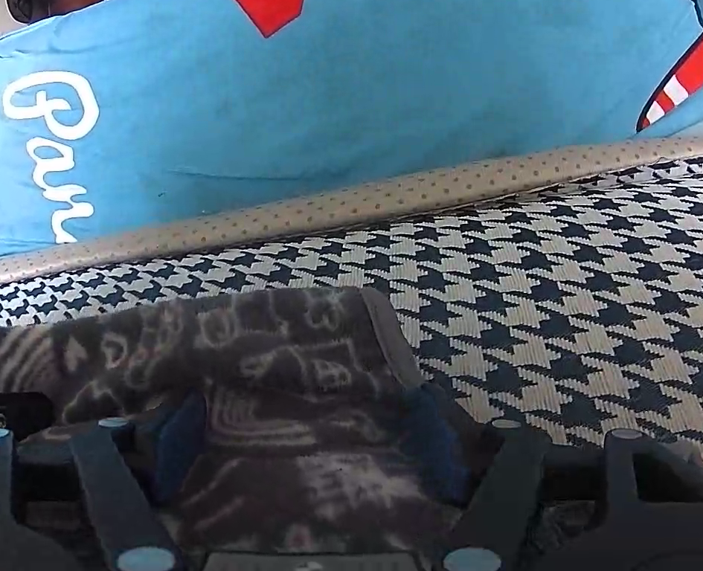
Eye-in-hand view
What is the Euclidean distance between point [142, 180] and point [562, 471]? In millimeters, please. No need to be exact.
335 mm.
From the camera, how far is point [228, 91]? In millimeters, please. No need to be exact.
328 mm.
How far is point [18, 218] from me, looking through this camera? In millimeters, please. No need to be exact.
364 mm.
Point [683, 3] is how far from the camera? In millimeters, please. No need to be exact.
285 mm.
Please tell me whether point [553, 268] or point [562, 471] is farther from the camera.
Point [553, 268].
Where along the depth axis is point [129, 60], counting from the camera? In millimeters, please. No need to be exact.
326 mm.
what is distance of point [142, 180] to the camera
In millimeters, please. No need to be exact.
349 mm.
